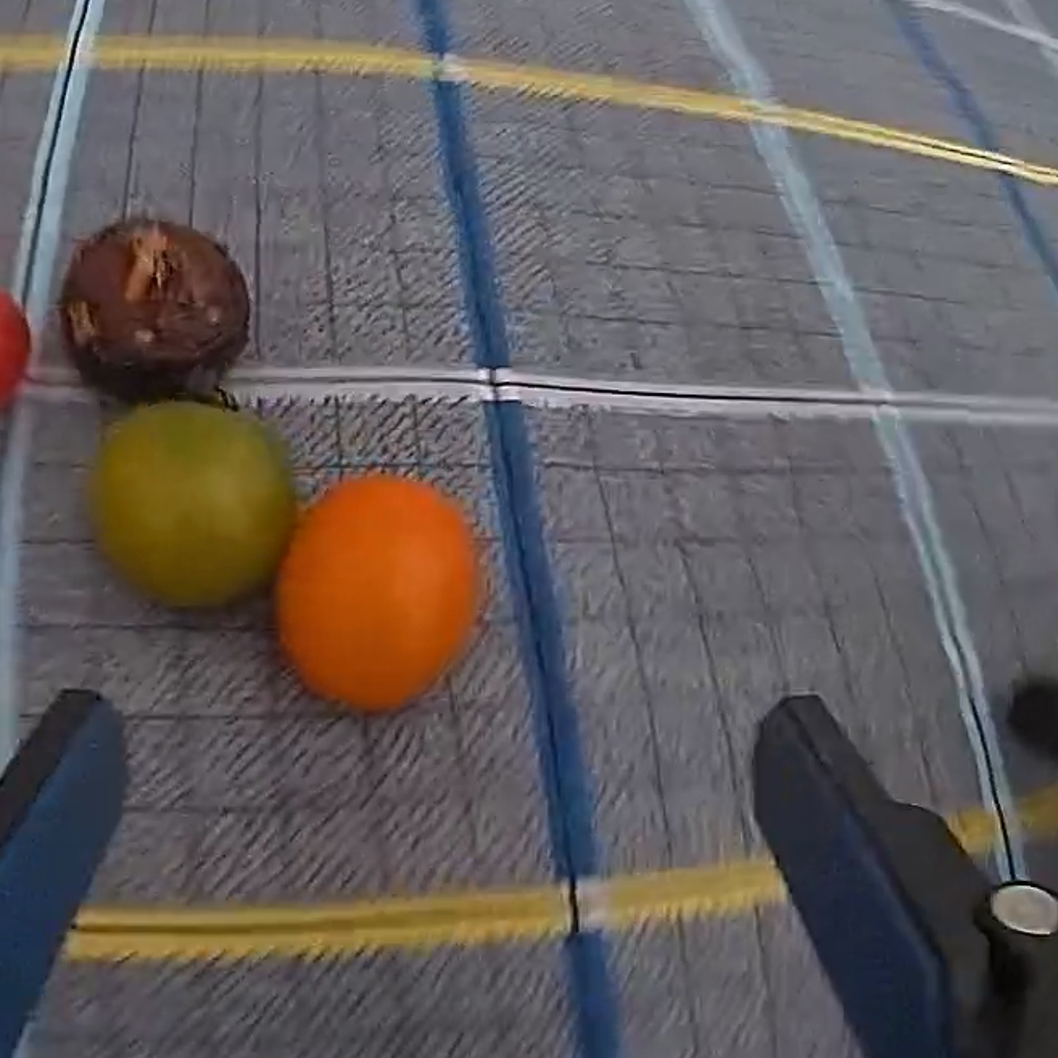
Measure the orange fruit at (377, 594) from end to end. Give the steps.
Physical size ≈ 3.9 cm
Endpoints: (338, 701), (420, 482)
Size in the image = √((420 − 338)² + (701 − 482)²) = 234 px
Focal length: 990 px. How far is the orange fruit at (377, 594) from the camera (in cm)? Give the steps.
Distance = focal length × physical size / size in the image = 990 × 3.9 / 234 = 16.5 cm
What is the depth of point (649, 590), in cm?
19.7
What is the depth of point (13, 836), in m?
0.081
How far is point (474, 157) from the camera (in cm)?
25.3
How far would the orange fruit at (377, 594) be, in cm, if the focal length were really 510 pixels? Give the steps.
Distance = focal length × physical size / size in the image = 510 × 3.9 / 234 = 8.5 cm
